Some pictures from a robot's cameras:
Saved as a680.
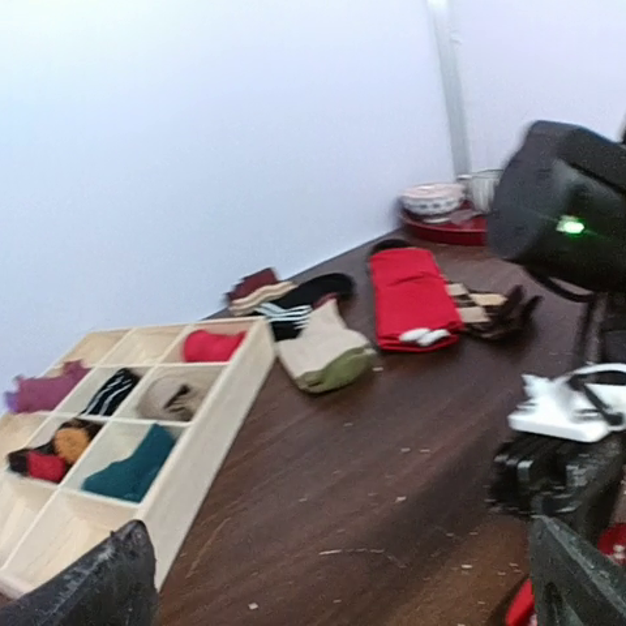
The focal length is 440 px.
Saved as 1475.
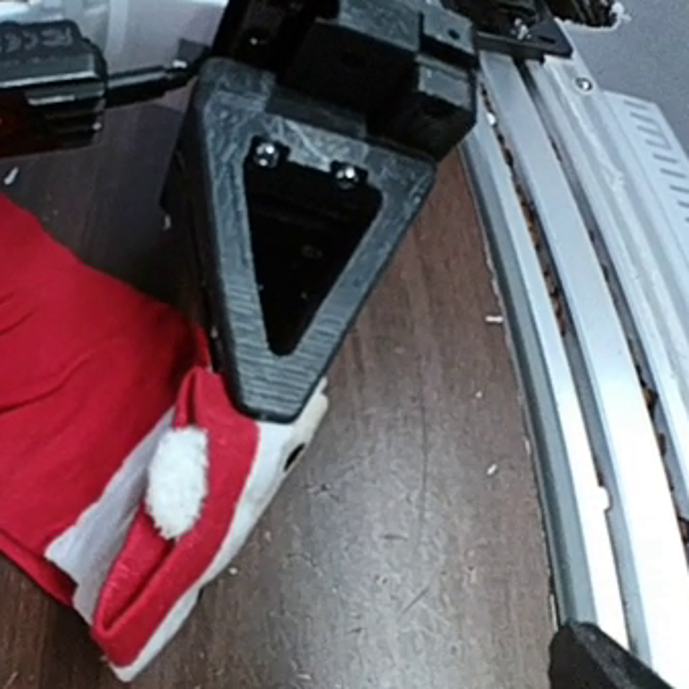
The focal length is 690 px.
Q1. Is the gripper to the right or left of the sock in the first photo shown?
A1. left

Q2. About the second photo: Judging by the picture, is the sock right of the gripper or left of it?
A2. left

